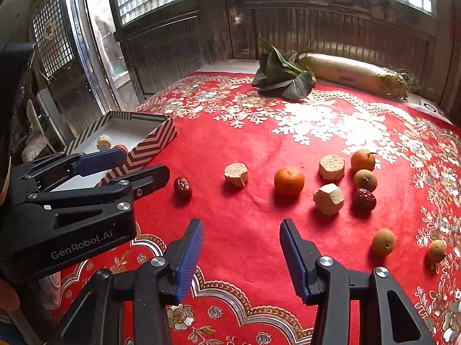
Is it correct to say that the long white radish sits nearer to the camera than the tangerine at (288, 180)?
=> no
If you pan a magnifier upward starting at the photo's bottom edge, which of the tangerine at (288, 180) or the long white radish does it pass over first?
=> the tangerine
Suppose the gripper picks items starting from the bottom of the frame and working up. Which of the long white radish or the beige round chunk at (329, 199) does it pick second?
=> the long white radish
